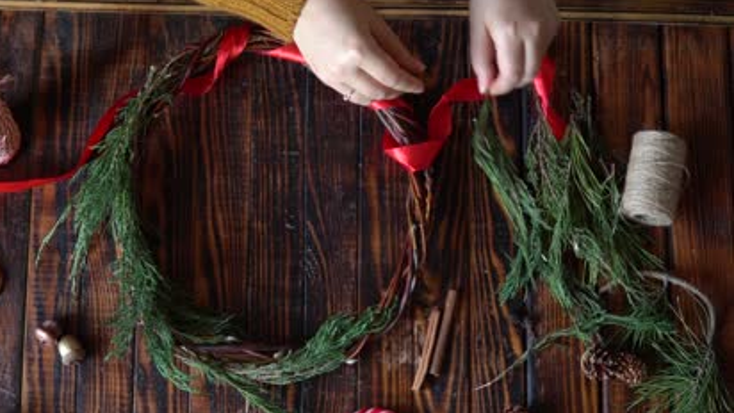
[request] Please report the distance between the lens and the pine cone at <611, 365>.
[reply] 3.9 feet
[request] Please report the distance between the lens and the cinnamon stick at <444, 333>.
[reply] 4.0 feet
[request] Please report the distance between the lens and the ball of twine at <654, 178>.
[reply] 3.9 feet
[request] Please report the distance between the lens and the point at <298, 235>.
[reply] 4.1 feet
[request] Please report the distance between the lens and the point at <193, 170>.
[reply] 4.1 feet
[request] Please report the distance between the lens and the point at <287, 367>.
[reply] 3.9 feet
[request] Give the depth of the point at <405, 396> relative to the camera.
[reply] 4.0 feet
